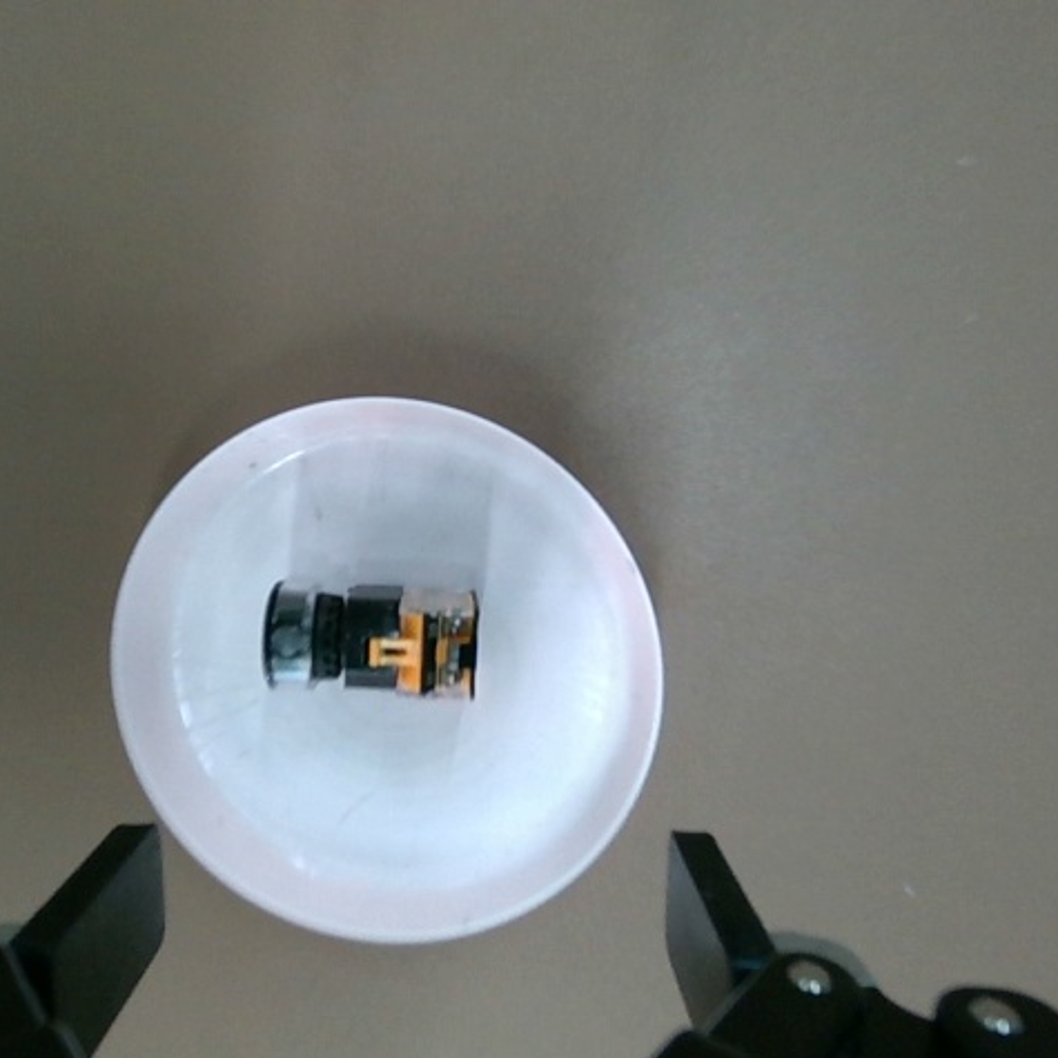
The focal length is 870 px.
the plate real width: 0.188 meters
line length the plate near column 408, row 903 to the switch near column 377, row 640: 0.103 meters
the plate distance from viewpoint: 0.301 meters
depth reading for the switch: 0.266 meters
